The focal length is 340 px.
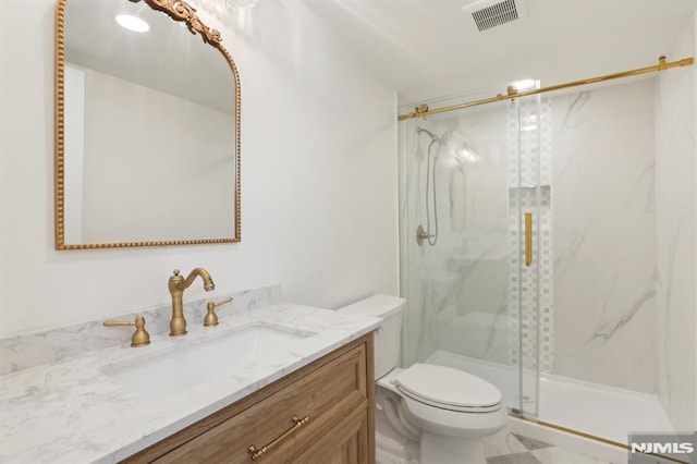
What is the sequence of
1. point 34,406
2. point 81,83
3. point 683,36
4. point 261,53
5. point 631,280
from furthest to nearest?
1. point 631,280
2. point 683,36
3. point 261,53
4. point 81,83
5. point 34,406

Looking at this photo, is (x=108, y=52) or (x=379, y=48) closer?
(x=108, y=52)

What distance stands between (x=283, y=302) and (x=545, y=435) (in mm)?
1678

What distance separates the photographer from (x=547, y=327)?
256 centimetres

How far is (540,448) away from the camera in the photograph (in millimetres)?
1846

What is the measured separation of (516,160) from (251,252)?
5.59ft

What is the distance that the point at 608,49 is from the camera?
1853mm

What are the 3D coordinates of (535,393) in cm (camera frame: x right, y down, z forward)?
(114, 99, 205)

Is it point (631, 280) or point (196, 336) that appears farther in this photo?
point (631, 280)

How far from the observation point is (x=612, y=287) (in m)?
2.38

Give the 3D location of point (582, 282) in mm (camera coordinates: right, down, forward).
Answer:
(1713, 371, 2467)

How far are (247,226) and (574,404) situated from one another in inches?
92.5

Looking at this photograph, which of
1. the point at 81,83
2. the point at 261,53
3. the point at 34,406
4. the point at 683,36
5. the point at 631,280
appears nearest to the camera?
the point at 34,406

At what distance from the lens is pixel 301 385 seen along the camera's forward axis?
83 cm

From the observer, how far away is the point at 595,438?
1.80m

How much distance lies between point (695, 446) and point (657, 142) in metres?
1.75

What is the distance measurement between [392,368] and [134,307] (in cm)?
131

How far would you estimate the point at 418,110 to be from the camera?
7.70 ft

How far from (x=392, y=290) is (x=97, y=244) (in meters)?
1.81

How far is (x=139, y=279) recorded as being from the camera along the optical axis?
101 centimetres

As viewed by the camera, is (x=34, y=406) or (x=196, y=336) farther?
(x=196, y=336)

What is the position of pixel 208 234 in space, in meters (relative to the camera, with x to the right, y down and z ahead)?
(-0.50, 0.01, 1.20)

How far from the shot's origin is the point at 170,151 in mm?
1113
